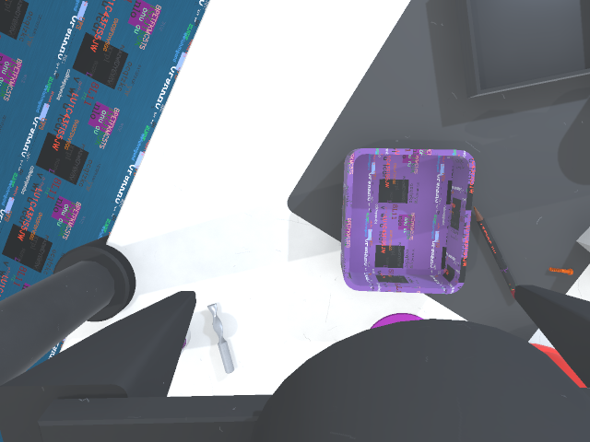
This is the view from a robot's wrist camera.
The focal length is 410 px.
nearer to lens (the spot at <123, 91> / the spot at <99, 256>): the spot at <99, 256>
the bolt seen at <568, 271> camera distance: 0.452 metres
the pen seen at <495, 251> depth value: 0.449 metres
